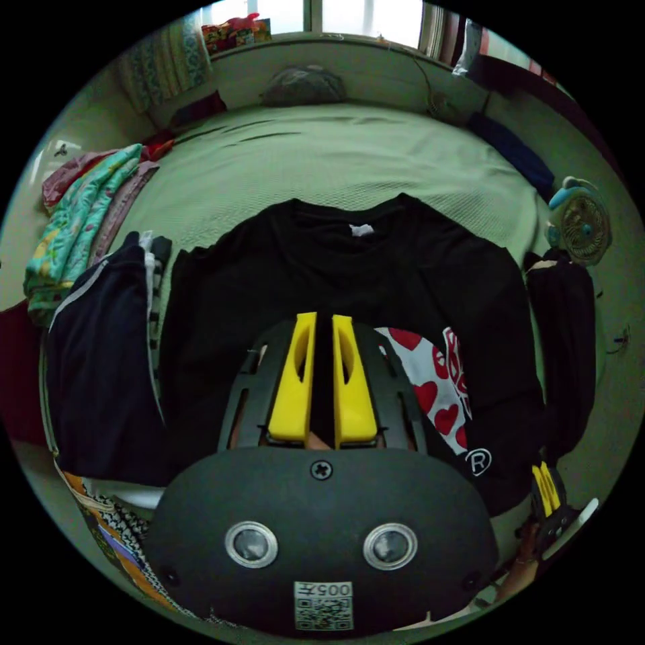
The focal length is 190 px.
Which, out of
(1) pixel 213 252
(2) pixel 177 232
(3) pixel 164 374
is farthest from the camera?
(2) pixel 177 232

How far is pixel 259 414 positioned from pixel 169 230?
0.36 m

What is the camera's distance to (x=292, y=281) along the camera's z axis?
202 mm

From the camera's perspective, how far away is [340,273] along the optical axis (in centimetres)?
20.7

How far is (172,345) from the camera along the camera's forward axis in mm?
160

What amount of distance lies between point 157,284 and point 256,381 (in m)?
0.23

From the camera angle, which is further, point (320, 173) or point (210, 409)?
point (320, 173)

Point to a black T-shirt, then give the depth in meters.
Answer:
(281, 281), 0.201 meters

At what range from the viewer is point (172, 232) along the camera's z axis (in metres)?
0.23

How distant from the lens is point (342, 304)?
19.9cm

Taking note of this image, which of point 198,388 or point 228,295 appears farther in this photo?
point 228,295

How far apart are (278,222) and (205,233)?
4.60 inches

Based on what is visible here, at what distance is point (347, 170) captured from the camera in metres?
0.27

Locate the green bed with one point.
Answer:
[322,154]

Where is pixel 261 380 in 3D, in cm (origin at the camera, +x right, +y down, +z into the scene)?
(-2.8, 2.3, 7.8)

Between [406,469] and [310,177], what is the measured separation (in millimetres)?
373

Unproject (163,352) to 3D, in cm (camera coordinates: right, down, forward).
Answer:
(-16.8, 2.6, 15.2)

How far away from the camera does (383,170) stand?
10.85 inches

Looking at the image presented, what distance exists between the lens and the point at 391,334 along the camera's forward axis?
0.627ft
